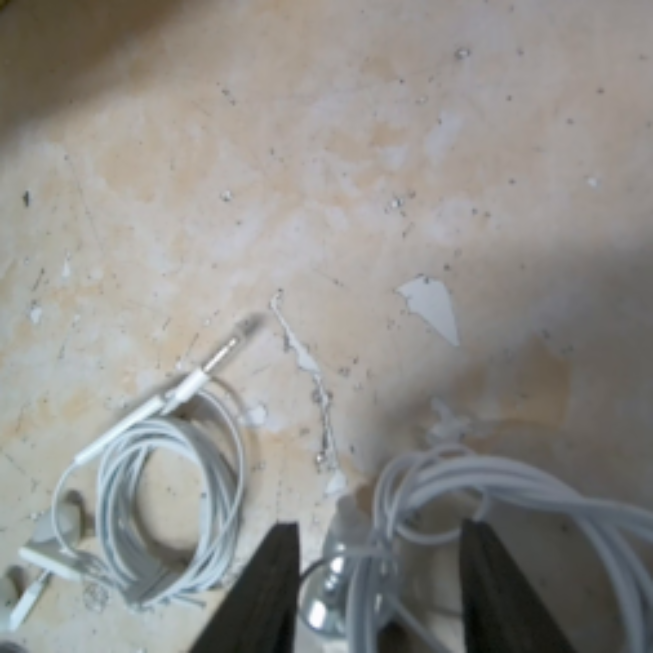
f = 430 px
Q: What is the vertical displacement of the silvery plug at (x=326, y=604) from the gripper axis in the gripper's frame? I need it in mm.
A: 26 millimeters down in the wrist view.
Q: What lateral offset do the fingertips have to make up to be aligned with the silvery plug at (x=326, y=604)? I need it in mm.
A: Best guess: 11 millimeters left.
